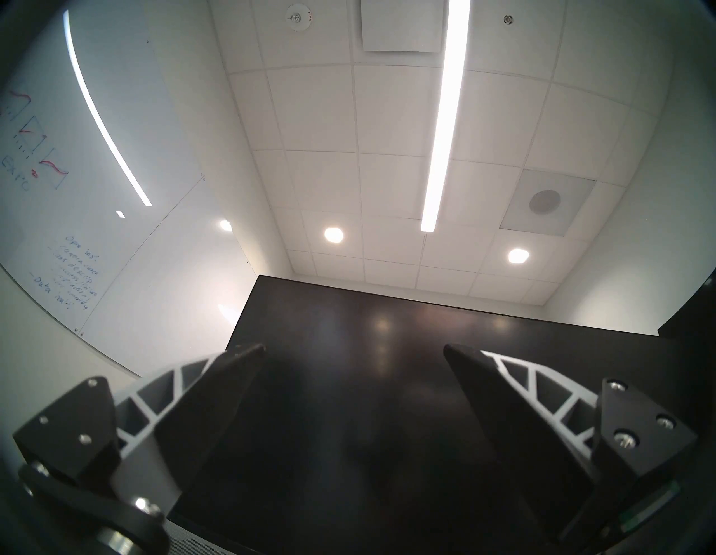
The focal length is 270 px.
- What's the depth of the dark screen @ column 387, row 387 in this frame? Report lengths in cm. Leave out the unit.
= 32
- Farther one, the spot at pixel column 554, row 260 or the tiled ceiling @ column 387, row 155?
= spot at pixel column 554, row 260
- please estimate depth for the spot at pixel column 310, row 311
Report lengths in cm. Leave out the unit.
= 38
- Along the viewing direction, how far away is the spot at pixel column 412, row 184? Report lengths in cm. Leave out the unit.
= 213
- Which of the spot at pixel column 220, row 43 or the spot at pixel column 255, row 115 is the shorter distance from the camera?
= spot at pixel column 220, row 43
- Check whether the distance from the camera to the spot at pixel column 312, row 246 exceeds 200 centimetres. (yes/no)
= yes
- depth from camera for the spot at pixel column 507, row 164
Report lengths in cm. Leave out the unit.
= 183
